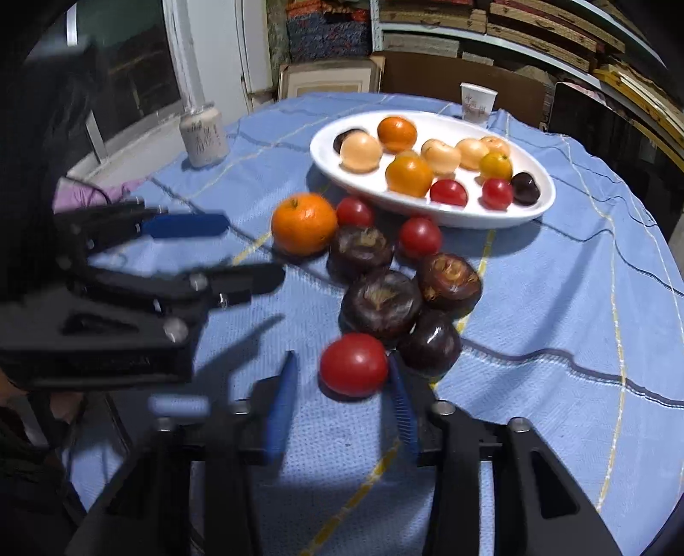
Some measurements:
Input: closer to camera: the red cherry tomato at [352, 367] or the plate?
Output: red cherry tomato
Input: What does the red cherry tomato at [352, 367] measure across (inches)?
Output: 1.2
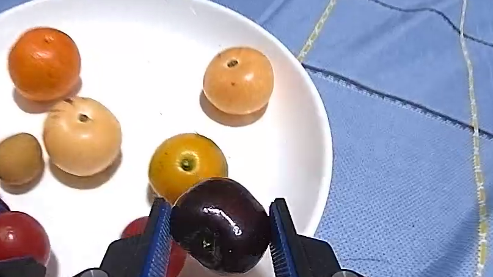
Input: closer to camera: the white plate or the dark purple fruit at [220, 223]?
Output: dark purple fruit
Input: What does the dark purple fruit at [220, 223] measure across (inches)?
Output: 1.3
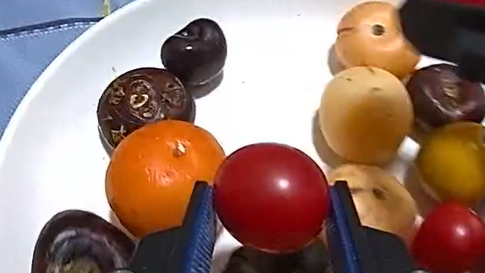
Input: closer to camera: the white plate or the red tomato at [269, 189]?
Output: red tomato
Input: What does the red tomato at [269, 189] measure across (inches)?
Output: 1.1
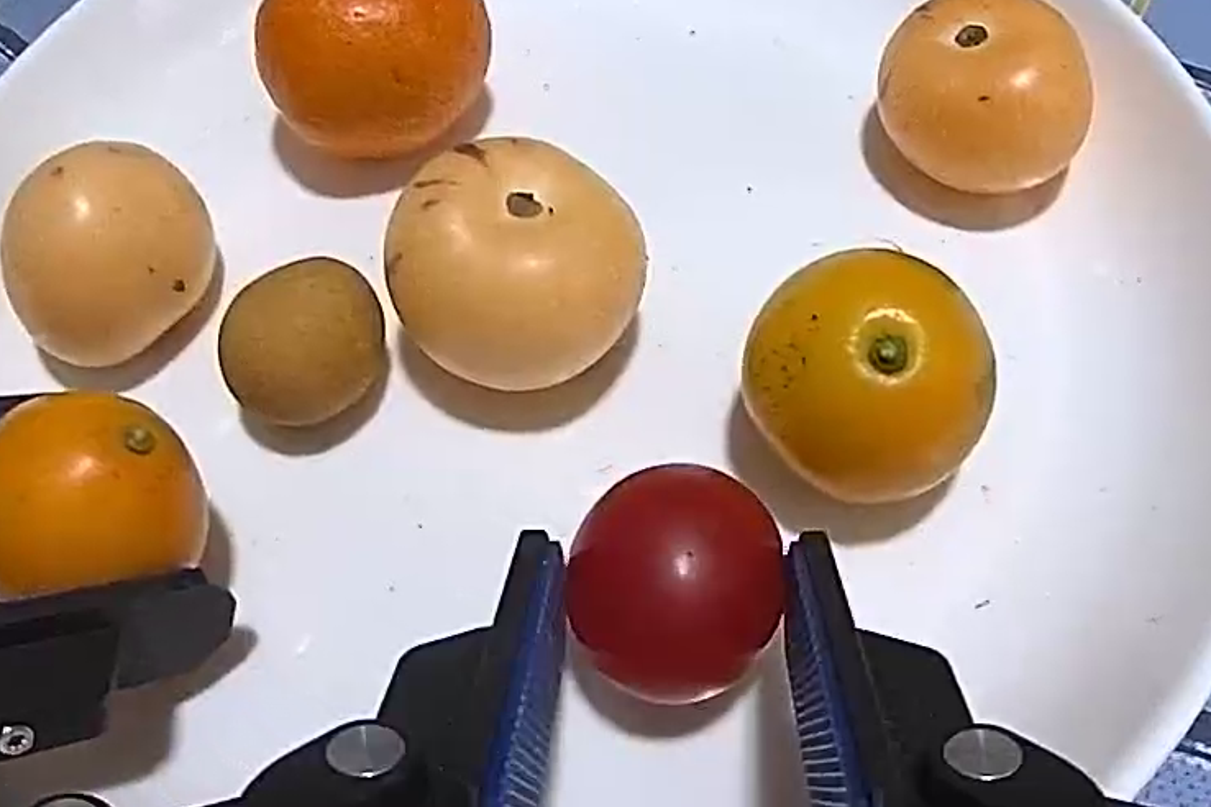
Input: What does the pale round fruit at [517, 266] measure across (inches)?
Output: 1.6
